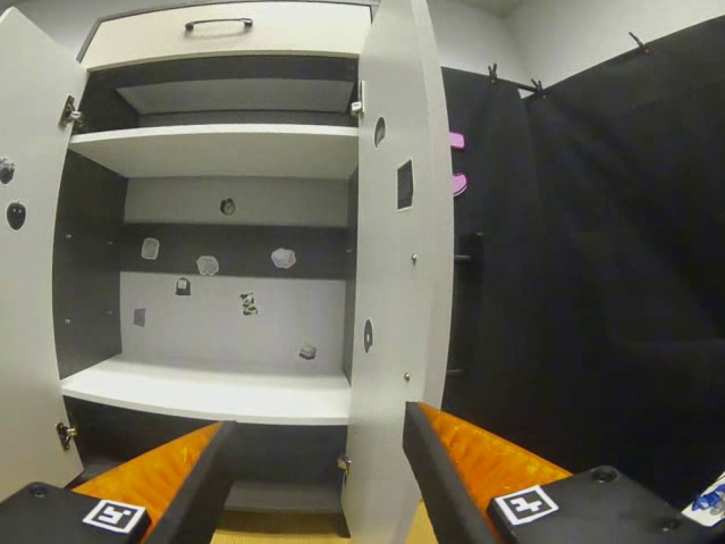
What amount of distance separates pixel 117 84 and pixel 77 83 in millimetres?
127

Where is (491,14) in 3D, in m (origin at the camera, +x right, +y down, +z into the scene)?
(0.972, -1.937, 1.743)

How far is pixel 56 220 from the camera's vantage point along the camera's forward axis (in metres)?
0.415

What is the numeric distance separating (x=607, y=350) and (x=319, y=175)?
1.002 m

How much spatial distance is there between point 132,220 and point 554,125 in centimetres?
138.7

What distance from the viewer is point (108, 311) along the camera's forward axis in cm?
62.9

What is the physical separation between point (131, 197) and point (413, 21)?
29.13 inches

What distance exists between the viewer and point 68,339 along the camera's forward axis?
459 millimetres

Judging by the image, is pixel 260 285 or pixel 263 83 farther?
pixel 260 285

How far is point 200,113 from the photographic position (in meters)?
0.712

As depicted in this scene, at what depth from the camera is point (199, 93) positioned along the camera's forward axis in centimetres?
61.2

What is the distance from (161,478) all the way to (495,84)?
4.834 feet

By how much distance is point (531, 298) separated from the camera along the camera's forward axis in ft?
3.622

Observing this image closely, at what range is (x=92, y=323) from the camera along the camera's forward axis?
55.4 cm

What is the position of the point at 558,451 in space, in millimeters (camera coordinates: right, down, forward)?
(692, 681, 958)

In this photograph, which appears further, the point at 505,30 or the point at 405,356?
the point at 505,30

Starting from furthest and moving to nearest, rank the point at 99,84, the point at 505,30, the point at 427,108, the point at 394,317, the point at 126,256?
the point at 505,30
the point at 126,256
the point at 99,84
the point at 394,317
the point at 427,108

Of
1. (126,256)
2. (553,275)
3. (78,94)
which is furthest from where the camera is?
(553,275)

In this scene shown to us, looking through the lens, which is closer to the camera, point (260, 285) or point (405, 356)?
point (405, 356)

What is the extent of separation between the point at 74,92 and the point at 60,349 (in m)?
0.494

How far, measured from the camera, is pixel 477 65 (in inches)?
65.25

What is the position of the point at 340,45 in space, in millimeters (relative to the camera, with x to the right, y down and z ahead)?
(-21, -429, 499)

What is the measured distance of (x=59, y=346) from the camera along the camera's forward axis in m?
0.425
